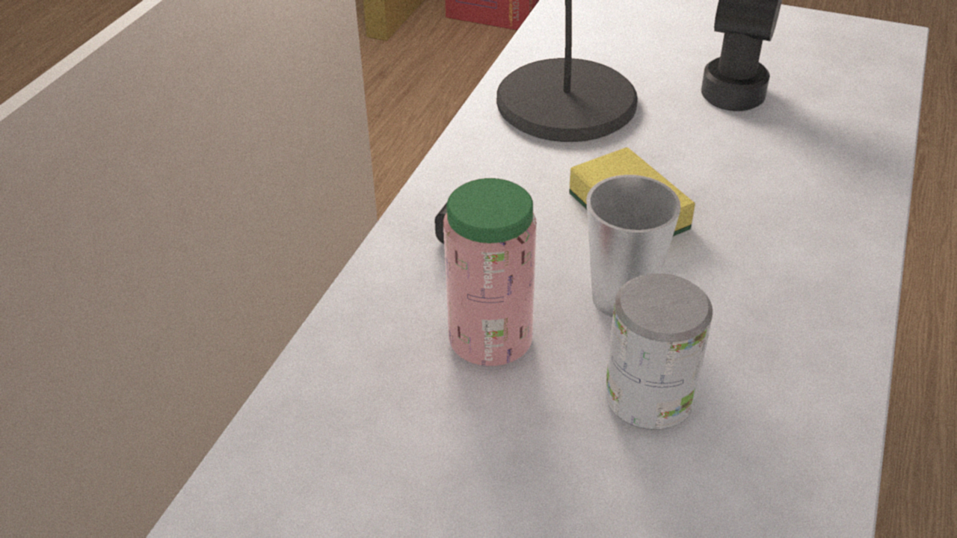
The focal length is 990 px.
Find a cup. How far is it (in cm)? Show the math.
Location: (624, 246)
Opposite edges: (589, 247), (669, 243)
Size in the image = √((669 - 589)² + (247 - 243)²) = 80 px
Physical size ≈ 6.8 cm
Distance from the camera = focal length × physical size / size in the image = 990 × 6.8 / 80 = 84.2 cm
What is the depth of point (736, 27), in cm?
108.6
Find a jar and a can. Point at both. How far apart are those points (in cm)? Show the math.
Jar: pixel (490, 270), depth ≈ 77.3 cm
Can: pixel (656, 350), depth ≈ 73.5 cm
Difference in the image plane ≈ 13.6 cm
Depth difference = 77.3 - 73.5 = 3.8 cm
Total distance = √(difference in the image plane² + depth difference²) = √(13.6² + 3.8²) = 14.1 cm
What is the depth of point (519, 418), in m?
0.810
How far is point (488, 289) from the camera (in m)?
0.786
